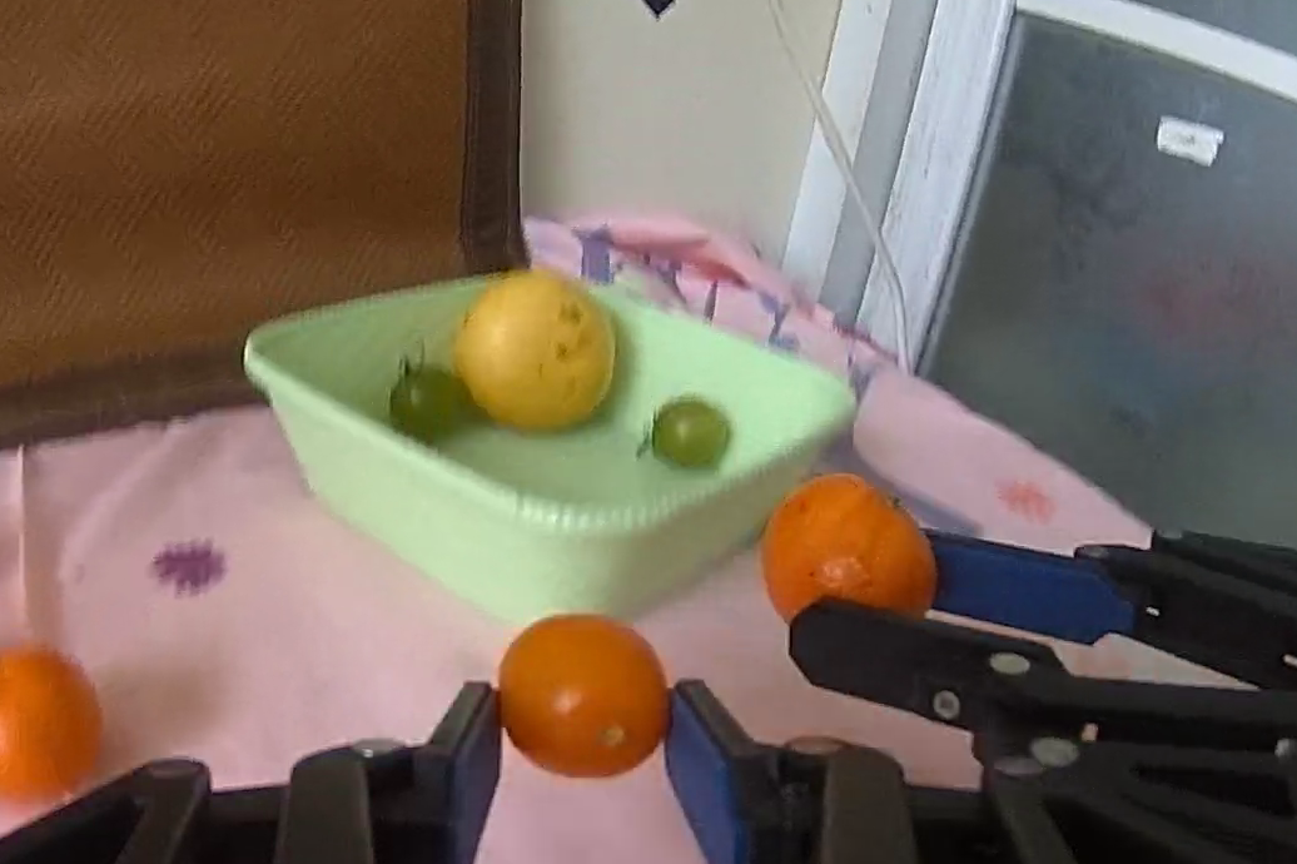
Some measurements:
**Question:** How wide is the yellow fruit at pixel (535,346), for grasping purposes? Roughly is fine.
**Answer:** Roughly 6 cm

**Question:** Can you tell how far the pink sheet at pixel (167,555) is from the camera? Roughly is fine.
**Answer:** Roughly 28 cm

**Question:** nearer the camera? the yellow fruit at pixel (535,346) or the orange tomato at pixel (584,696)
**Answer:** The orange tomato

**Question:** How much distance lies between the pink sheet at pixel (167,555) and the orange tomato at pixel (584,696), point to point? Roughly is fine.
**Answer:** Roughly 19 cm

